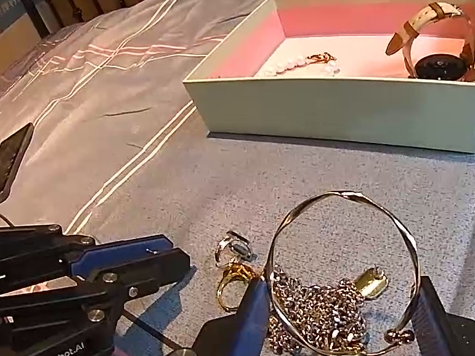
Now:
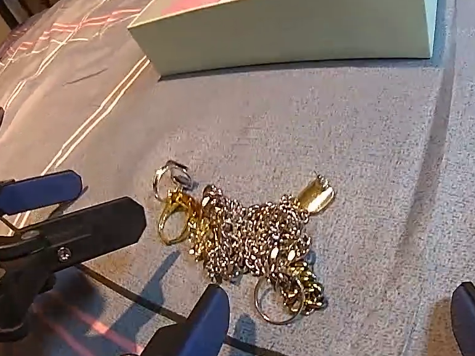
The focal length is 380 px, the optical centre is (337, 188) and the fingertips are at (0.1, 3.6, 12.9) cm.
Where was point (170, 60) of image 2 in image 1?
[223, 120]
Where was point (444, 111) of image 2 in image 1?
out of view
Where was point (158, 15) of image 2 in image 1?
[215, 75]
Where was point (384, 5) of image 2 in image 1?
[441, 106]
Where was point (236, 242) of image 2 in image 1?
[299, 319]
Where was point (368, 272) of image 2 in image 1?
[414, 354]
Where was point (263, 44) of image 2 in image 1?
[319, 122]
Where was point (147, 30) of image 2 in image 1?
[202, 87]
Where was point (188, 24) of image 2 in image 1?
[247, 90]
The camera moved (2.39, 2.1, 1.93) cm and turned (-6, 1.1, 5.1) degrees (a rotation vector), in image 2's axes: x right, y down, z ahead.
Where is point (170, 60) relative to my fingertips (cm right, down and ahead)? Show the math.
In image 1: (223, 120)
Lens distortion: too large to triangulate
Depth ≈ 23.8 cm
Right of the camera ≈ -11.7 cm
Down from the camera ≈ -9.0 cm
From the fingertips = (right, down, depth) - fingertips = (-11.7, -9.0, 23.8) - (0.1, 3.6, 12.9) = (-11.8, -12.6, 10.9) cm
Between the fingers? no
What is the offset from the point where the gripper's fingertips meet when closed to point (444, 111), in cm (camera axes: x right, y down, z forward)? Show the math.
In image 1: out of view, so can't triangulate
Depth ≈ 16.8 cm
Right of the camera ≈ 4.9 cm
Down from the camera ≈ -3.6 cm
From the fingertips = (right, down, depth) - fingertips = (4.9, -3.6, 16.8) - (0.1, 3.6, 12.9) = (4.8, -7.2, 3.9) cm
Between the fingers? no
